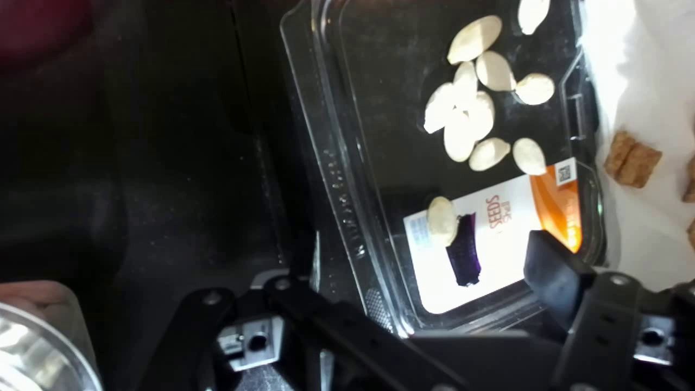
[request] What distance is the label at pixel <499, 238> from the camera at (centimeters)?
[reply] About 19.3cm
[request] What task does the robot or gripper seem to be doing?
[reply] It seems to be picking up or sorting pale seeds in a clear plastic container.
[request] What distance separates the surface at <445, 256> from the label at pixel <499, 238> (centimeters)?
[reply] About 2.9cm
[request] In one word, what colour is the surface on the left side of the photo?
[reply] Black
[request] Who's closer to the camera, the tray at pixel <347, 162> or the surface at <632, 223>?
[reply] The tray at pixel <347, 162>
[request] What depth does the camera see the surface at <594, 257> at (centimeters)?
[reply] About 21.1cm
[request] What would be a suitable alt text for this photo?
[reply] A black gripper reaches over a clear plastic container holding pale seeds and a white and orange label.
